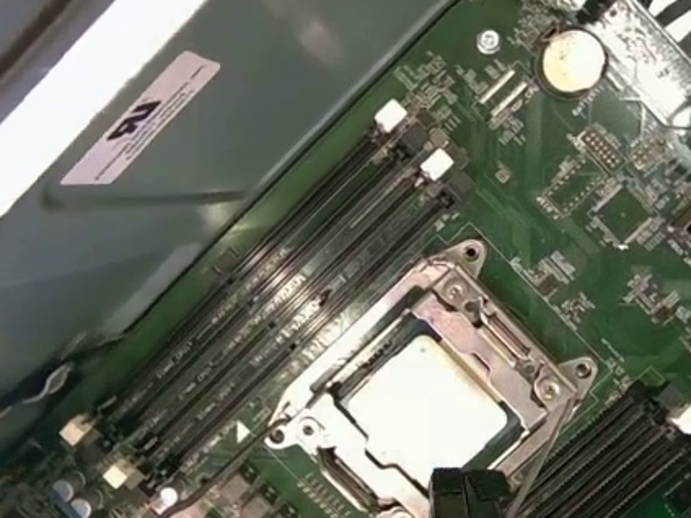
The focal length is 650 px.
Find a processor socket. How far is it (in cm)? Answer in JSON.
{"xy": [434, 383], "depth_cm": 21.8}
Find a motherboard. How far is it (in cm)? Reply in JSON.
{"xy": [543, 258], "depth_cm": 22.0}
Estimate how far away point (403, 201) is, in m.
0.216
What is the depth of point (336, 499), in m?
0.232
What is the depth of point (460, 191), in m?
0.200
